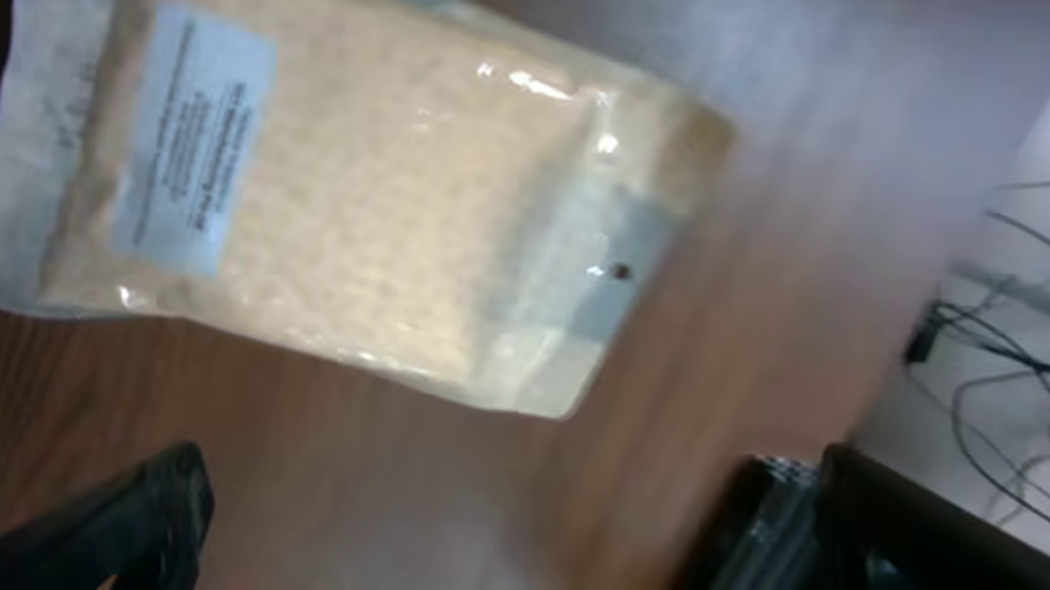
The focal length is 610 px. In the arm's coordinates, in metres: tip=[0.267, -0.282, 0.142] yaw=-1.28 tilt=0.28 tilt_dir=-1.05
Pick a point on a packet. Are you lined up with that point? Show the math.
Packet: at (360, 178)
Spot straight below the gripper: (409, 213)
Offset right in the picture ≈ -0.016 m
Offset up in the picture ≈ 0.014 m
Picture right, in the arm's axes = (cos(yaw), sin(yaw)) = (cos(-1.28), sin(-1.28)) = (0.287, -0.958)
Picture up, in the arm's axes = (-sin(yaw), cos(yaw)) = (0.958, 0.287)
Move = offset right × picture right + offset up × picture up = -0.016 × (0.287, -0.958) + 0.014 × (0.958, 0.287) = (0.009, 0.019) m
Goal = tip + move = (0.267, -0.282) + (0.009, 0.019) = (0.276, -0.263) m
Length of the move = √(0.009² + 0.019²) = 0.021 m
Lined up (within 0.02 m)? 0.021 ≥ 0.02, so no
